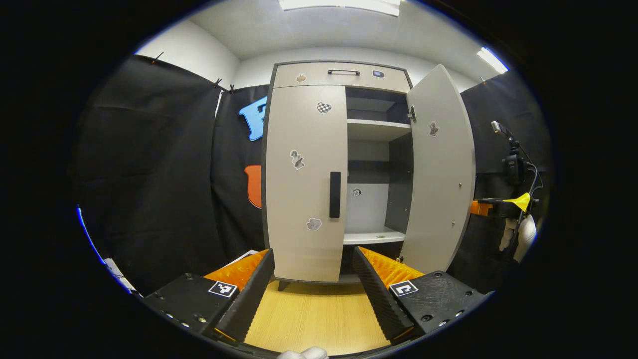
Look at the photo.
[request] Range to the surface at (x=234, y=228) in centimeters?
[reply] about 92.8 centimeters
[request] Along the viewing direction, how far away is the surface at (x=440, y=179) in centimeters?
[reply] about 31.6 centimeters
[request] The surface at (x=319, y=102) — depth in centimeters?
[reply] about 44.0 centimeters
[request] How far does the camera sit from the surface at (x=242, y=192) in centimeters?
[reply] about 92.5 centimeters
